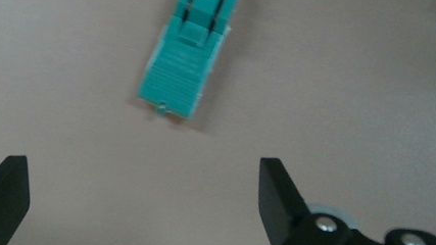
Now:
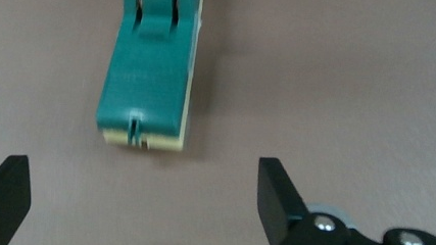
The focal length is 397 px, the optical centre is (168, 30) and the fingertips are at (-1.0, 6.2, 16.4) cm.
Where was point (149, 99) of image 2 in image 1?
[175, 91]
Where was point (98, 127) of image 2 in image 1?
[135, 96]
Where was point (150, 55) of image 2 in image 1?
[183, 57]
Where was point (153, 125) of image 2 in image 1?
[174, 109]
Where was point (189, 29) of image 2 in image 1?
[218, 40]
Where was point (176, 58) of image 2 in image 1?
[201, 63]
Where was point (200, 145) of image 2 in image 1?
[204, 120]
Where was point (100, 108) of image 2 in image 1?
[139, 88]
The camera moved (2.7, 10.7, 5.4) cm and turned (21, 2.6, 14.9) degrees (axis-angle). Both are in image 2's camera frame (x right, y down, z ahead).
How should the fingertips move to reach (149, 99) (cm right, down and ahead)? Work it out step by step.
In image 1: (175, 91)
Lens distortion: small
With the camera's turn undone = (175, 91) rotated by (-21, -2.6, -14.9) degrees = (195, 253)
Disparity in y = 253 - 99 = 154 px
Pixels from centre = 253 - 30 = 223 px
Depth = (focal length * move down - pixels from centre * move ahead) / disparity = (397 * 10.7 - 223 * 5.4) / 154 = (4247.9 - 1204.2) / 154 = 3043.7 / 154 = 19.8 cm
Right of the camera = (x - centre x) * depth / focal length = (149 - 168) * 19.8 / 397 = -0.9 cm
Down from the camera = (y - centre y) * depth / focal length = (99 - 30) * 19.8 / 397 = 3.4 cm
Offset = (right, down, depth) - fingertips = (-0.9, 3.4, 19.8) - (-1.0, 6.2, 16.4) = (0.1, -2.8, 3.4) cm
Between the fingers? no
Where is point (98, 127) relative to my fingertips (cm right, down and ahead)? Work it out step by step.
In image 1: (135, 96)
Lens distortion: small
With the camera's turn undone = (135, 96) rotated by (-21, -2.6, -14.9) degrees = (152, 273)
Disparity in y = 273 - 127 = 146 px
Pixels from centre = 273 - 30 = 243 px
Depth = (focal length * move down - pixels from centre * move ahead) / disparity = (397 * 10.7 - 243 * 5.4) / 146 = (4247.9 - 1312.2) / 146 = 2935.7 / 146 = 20.1 cm
Right of the camera = (x - centre x) * depth / focal length = (98 - 168) * 20.1 / 397 = -3.5 cm
Down from the camera = (y - centre y) * depth / focal length = (127 - 30) * 20.1 / 397 = 4.9 cm
Offset = (right, down, depth) - fingertips = (-3.5, 4.9, 20.1) - (-1.0, 6.2, 16.4) = (-2.5, -1.3, 3.7) cm
Between the fingers? no
